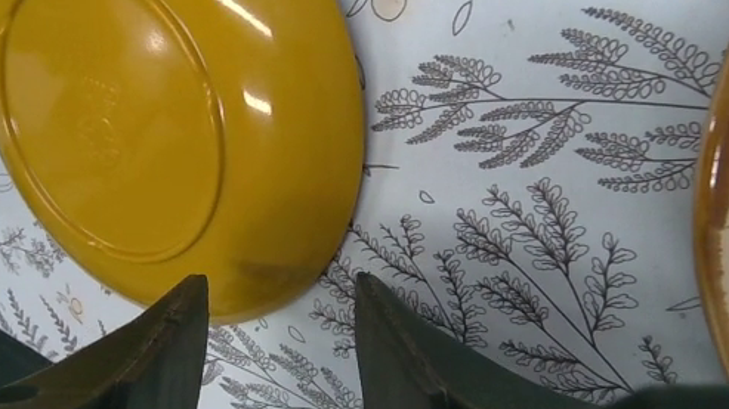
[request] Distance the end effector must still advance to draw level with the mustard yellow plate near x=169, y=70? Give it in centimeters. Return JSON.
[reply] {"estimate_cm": 4.0}
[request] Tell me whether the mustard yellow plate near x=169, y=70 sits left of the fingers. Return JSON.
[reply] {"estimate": true}
